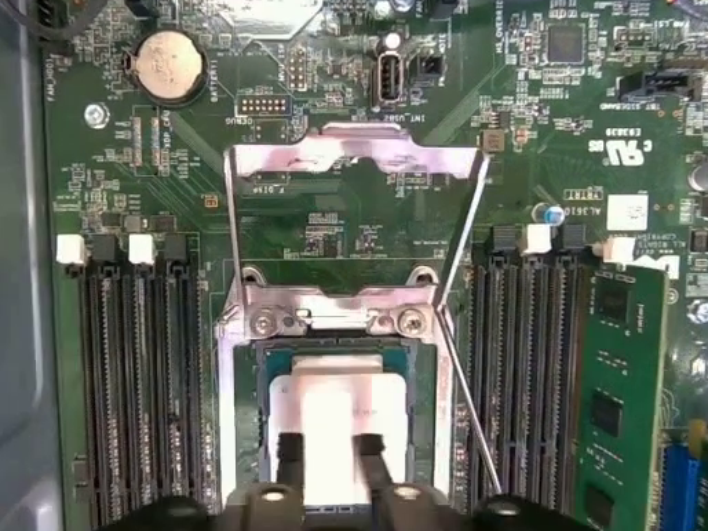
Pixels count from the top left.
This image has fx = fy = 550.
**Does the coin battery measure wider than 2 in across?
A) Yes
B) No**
B) No

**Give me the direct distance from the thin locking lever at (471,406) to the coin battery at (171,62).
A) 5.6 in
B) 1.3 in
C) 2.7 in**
A) 5.6 in

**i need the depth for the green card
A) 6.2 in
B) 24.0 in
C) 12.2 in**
A) 6.2 in

